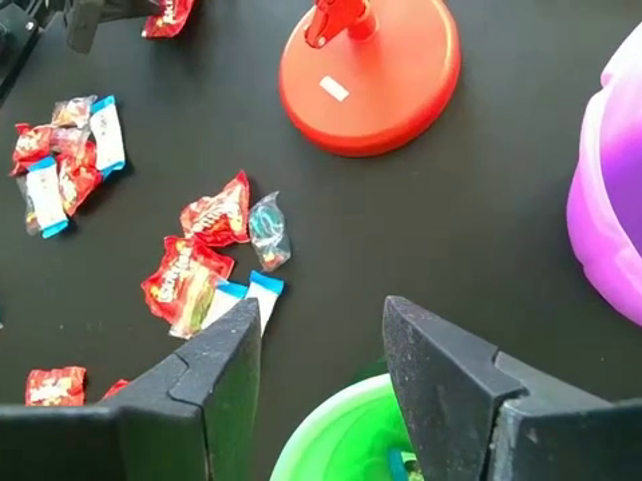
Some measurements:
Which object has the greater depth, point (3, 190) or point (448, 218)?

Point (3, 190)

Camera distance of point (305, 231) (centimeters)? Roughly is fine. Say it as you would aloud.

Thirty-seven centimetres

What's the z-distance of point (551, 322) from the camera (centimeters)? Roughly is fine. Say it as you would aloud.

Thirty-one centimetres

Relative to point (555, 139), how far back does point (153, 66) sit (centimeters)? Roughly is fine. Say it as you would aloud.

Thirteen centimetres

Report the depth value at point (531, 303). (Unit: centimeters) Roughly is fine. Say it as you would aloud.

Thirty-one centimetres

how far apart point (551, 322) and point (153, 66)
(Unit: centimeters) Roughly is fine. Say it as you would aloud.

Forty-five centimetres

